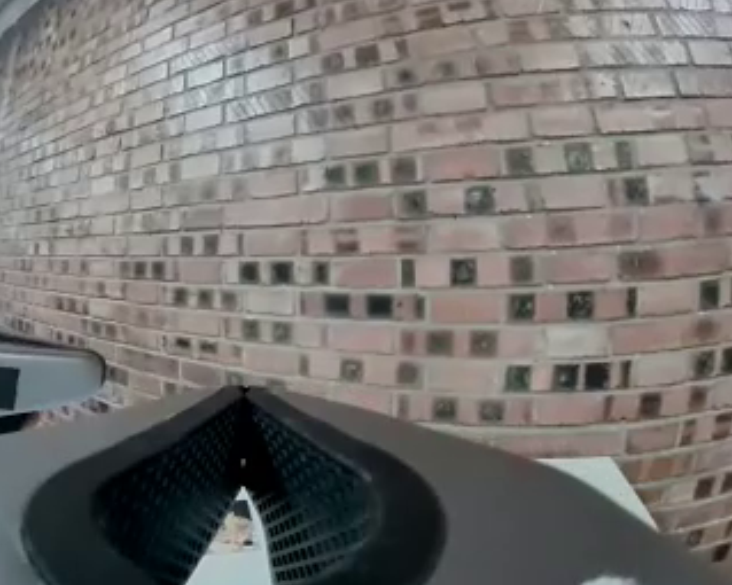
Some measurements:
[INFO] range to point (411, 313) (centimeters): 63.4
[INFO] distance from camera to point (561, 131) (centimeters): 55.6
[INFO] est. distance point (561, 131) to point (104, 154) (centimeters): 110.6
[INFO] point (329, 232) → point (173, 207) length (centimeters): 39.5
[INFO] point (487, 349) to point (198, 193) dist (centimeters): 66.4
